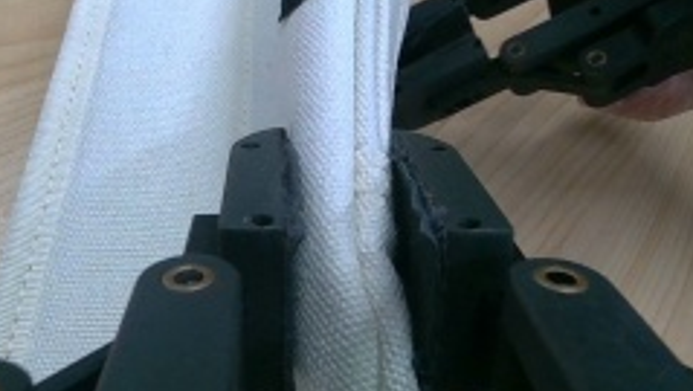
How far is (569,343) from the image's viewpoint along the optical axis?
0.216 ft

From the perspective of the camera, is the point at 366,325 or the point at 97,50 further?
the point at 97,50

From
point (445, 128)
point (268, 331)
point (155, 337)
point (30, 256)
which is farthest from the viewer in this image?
point (445, 128)

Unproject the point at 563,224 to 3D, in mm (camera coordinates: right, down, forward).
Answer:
(83, 11, 249)

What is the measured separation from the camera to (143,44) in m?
0.195

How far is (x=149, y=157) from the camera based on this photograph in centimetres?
17.9

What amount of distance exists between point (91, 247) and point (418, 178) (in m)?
0.103

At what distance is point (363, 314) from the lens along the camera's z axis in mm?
91

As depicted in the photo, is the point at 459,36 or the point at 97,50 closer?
the point at 97,50

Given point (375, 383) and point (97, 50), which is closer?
point (375, 383)

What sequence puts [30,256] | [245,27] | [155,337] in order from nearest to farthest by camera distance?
[155,337] < [30,256] < [245,27]

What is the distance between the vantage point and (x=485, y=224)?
0.273ft

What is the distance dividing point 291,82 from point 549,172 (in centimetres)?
16.9

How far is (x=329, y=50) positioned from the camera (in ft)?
0.382

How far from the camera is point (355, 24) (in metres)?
0.123

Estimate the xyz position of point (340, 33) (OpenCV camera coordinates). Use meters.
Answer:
(-0.001, -0.031, 0.119)

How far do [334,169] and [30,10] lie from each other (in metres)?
0.148

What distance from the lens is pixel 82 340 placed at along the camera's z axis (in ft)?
0.486

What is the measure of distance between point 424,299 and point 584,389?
31 mm

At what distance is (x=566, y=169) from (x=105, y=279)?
18.9 cm

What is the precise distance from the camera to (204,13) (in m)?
0.208

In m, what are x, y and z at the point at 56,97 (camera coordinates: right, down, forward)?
(-0.083, -0.028, 0.175)

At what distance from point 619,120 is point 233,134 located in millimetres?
193
